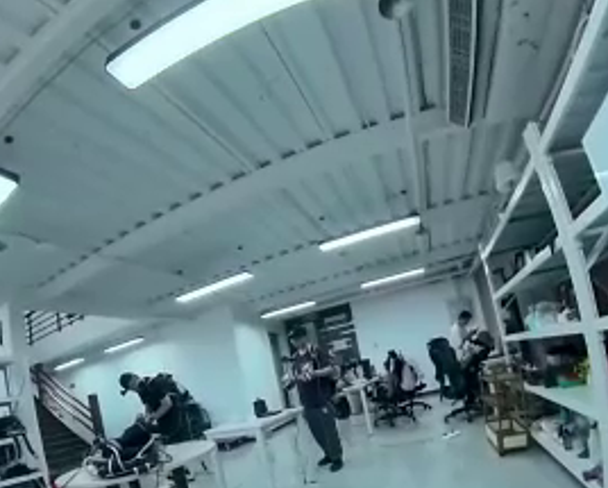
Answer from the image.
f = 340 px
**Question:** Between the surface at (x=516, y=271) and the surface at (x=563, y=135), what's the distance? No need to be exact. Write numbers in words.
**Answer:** One hundred thirty-eight centimetres.

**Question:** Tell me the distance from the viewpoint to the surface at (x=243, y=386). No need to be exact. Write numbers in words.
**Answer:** Four hundred seventeen centimetres.

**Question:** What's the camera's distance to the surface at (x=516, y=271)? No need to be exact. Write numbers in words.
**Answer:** Two hundred forty-one centimetres.

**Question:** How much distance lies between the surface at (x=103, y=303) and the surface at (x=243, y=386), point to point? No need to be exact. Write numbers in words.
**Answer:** Two hundred twenty-five centimetres.

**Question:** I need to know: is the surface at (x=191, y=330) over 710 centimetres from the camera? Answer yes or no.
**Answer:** No.

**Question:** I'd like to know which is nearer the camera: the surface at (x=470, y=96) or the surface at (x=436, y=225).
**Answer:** The surface at (x=470, y=96).

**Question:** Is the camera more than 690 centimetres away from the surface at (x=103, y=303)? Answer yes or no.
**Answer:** No.

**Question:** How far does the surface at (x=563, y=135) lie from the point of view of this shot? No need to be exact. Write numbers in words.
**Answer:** One hundred thirty-three centimetres.

